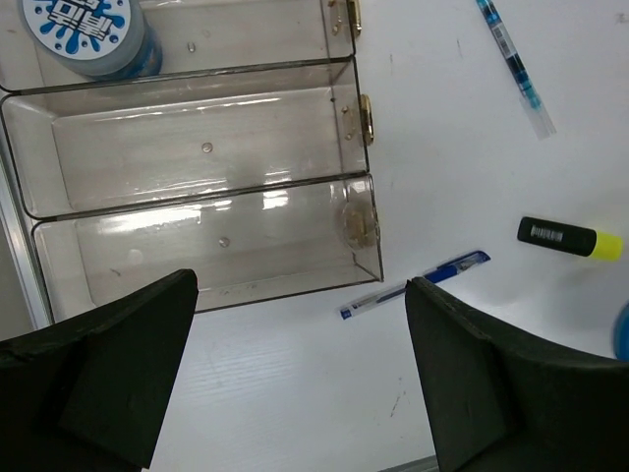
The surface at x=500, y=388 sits 73 mm from the camera.
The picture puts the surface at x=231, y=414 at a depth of 341 mm.
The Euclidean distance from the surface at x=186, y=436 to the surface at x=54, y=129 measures 275 mm.
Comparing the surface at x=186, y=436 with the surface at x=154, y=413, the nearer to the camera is the surface at x=154, y=413.
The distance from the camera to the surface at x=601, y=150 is 374 mm.
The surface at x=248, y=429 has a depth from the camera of 346 mm.
